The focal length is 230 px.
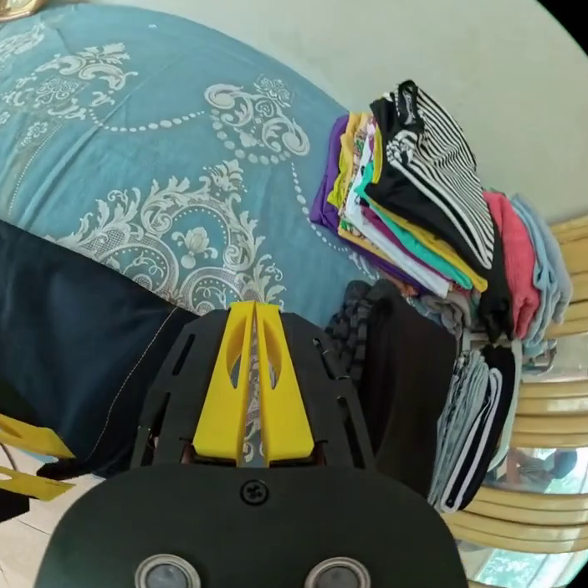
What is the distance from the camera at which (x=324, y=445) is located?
0.059 metres

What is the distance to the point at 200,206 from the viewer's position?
0.983ft

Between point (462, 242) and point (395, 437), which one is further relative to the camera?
point (462, 242)

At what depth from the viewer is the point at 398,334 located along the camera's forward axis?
0.274 meters

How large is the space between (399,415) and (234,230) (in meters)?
0.328

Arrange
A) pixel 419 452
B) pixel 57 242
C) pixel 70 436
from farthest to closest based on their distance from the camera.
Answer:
pixel 419 452
pixel 57 242
pixel 70 436

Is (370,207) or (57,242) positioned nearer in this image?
(57,242)

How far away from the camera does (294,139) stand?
17.61 inches

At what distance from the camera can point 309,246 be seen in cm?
40.1

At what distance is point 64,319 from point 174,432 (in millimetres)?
241

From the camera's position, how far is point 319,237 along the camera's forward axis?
1.377ft

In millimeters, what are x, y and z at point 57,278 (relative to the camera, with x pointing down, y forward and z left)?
(-24, 173, 257)

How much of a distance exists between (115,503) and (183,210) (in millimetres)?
322

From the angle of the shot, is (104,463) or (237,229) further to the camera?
(237,229)

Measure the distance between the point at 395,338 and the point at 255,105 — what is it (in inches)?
20.06

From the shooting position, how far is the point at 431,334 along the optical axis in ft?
1.078

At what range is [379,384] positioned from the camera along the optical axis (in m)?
0.258

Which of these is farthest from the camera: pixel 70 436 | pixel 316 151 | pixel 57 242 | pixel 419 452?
pixel 316 151

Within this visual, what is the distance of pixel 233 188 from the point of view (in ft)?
1.111

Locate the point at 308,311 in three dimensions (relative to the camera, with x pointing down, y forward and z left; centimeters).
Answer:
(2.7, 37.0, -2.3)

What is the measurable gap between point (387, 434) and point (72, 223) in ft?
1.498

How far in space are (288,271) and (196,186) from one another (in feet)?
0.617

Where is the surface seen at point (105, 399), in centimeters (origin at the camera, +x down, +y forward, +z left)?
(11.1, 17.9, 19.6)
